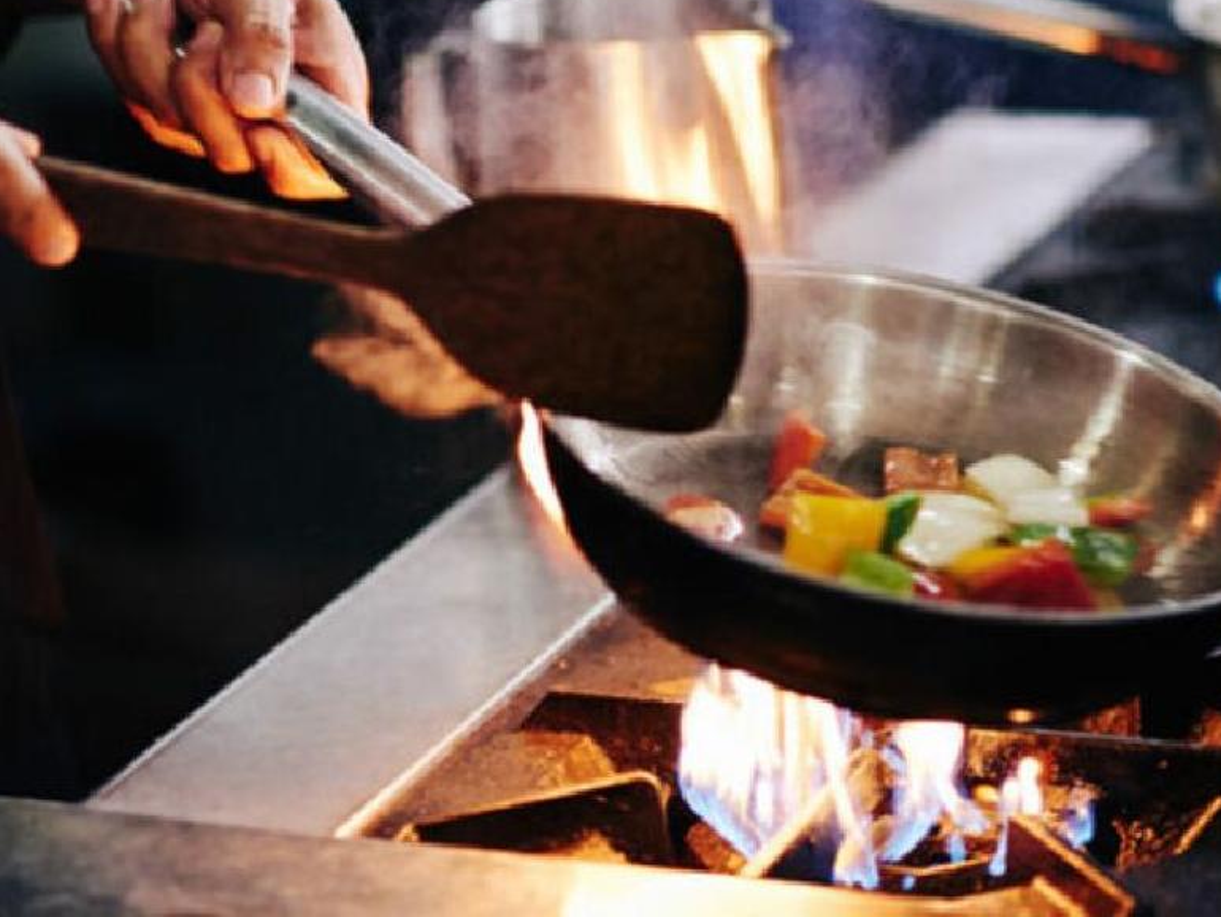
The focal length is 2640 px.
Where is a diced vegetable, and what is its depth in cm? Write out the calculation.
Location: (1031, 579)
Edges: (963, 579), (1083, 579)
Size in pixels = 1083 - 963 = 120 px
Actual size ≈ 4.5 cm
Distance = focal length * actual size / size in pixels = 2640 * 4.5 / 120 = 99.0 cm
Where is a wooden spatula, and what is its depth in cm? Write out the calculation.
Location: (492, 286)
Edges: (45, 173), (741, 338)
Size in pixels = sqrt((741 - 45)^2 + (338 - 173)^2) = 715 px
Actual size ≈ 23.8 cm
Distance = focal length * actual size / size in pixels = 2640 * 23.8 / 715 = 87.9 cm
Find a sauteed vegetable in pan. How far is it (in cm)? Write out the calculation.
Location: (941, 527)
Edges: (668, 502), (1152, 554)
Size in pixels = sqrt((1152 - 668)^2 + (554 - 502)^2) = 487 px
Actual size ≈ 18.9 cm
Distance = focal length * actual size / size in pixels = 2640 * 18.9 / 487 = 102.5 cm
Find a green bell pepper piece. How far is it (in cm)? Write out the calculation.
Location: (1088, 549)
Edges: (1014, 527), (1134, 564)
Size in pixels = sqrt((1134 - 1014)^2 + (564 - 527)^2) = 126 px
Actual size ≈ 4.8 cm
Distance = focal length * actual size / size in pixels = 2640 * 4.8 / 126 = 100.6 cm
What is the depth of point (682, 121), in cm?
140.1
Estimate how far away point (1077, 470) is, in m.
1.097
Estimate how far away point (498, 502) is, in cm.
135.6
